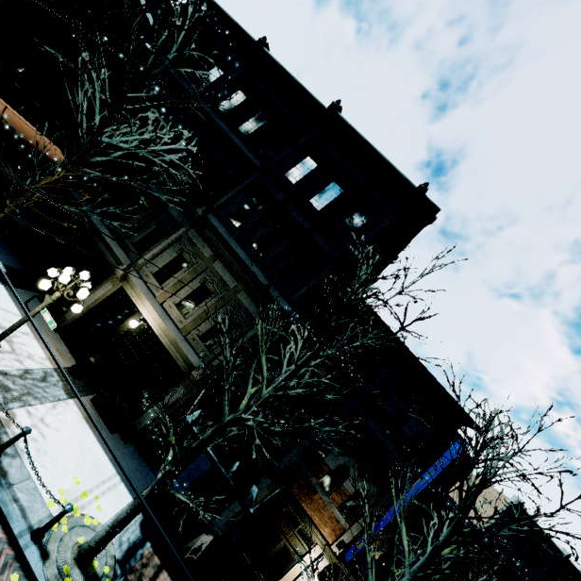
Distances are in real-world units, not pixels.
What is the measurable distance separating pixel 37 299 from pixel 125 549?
9503 millimetres

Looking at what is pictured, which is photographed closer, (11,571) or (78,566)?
(11,571)

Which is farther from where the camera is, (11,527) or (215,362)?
(215,362)

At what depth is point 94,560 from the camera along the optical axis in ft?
22.9

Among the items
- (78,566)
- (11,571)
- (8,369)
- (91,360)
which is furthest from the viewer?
(91,360)

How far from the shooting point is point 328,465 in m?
10.5

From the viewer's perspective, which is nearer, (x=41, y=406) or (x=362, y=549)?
(x=41, y=406)

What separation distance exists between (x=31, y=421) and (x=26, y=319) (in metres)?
2.79

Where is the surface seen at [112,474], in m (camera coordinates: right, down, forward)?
(-5.39, 5.56, 9.15)

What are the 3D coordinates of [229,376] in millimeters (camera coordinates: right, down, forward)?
(-1523, 2130, 7506)

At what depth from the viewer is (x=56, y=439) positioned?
8339mm

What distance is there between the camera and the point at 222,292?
11629 millimetres

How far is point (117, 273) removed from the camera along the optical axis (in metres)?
11.5

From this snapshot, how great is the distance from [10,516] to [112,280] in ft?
25.0

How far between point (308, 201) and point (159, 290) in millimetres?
6956

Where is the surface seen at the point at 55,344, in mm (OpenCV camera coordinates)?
(-8594, 1957, 10976)

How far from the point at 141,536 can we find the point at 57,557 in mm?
2628

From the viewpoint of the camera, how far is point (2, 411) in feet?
24.8

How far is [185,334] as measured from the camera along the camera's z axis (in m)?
11.2

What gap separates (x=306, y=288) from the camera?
1147cm

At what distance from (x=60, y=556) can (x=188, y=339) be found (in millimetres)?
6353

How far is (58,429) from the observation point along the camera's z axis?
859cm

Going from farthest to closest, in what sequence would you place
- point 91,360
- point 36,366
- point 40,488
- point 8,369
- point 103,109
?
point 103,109, point 91,360, point 36,366, point 8,369, point 40,488
